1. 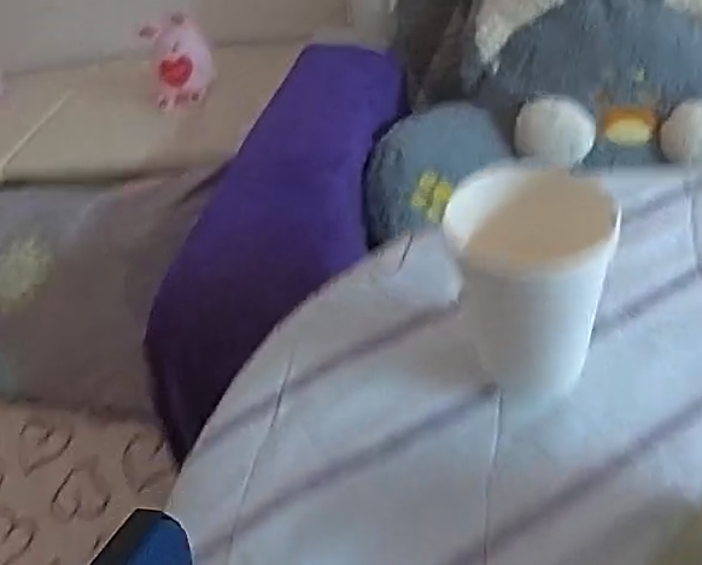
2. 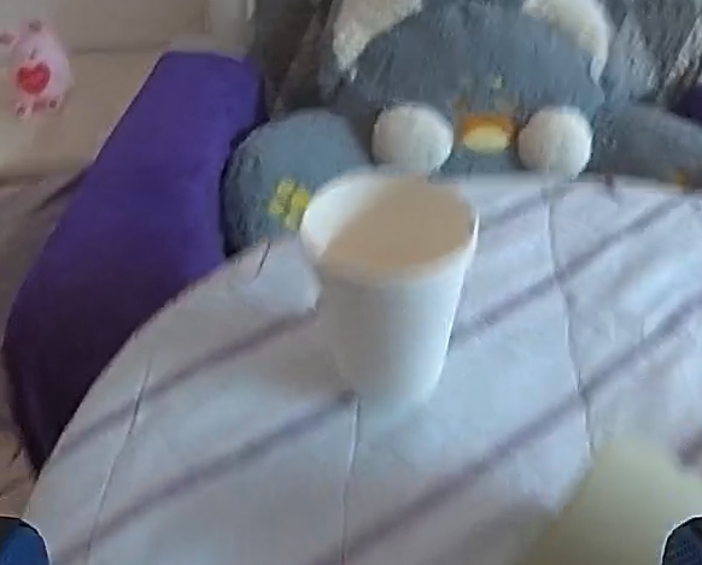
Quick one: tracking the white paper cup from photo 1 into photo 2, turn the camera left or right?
Left
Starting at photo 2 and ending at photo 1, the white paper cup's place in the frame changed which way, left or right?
Right
